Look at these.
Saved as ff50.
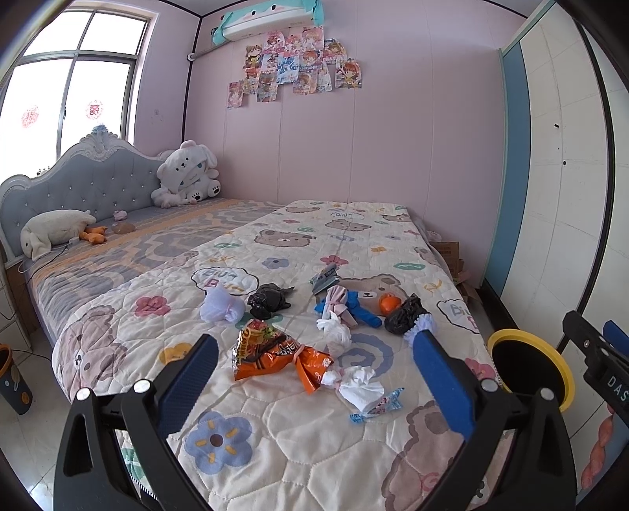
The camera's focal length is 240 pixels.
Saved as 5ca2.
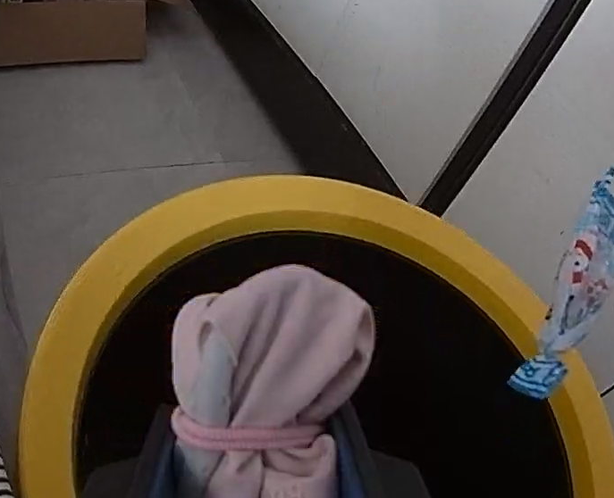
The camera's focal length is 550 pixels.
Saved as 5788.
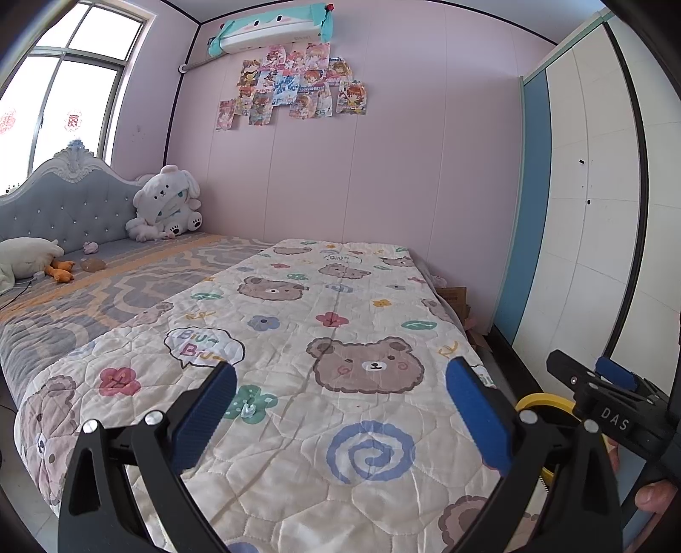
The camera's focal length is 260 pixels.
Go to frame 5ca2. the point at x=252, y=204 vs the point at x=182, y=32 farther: the point at x=182, y=32
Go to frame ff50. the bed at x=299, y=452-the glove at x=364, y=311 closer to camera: the bed
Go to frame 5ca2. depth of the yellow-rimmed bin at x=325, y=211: 28 cm
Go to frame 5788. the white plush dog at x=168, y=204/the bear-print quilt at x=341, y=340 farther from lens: the white plush dog
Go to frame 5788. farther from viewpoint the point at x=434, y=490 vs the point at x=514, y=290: the point at x=514, y=290
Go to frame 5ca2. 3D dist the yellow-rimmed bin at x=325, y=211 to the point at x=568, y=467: 19 cm
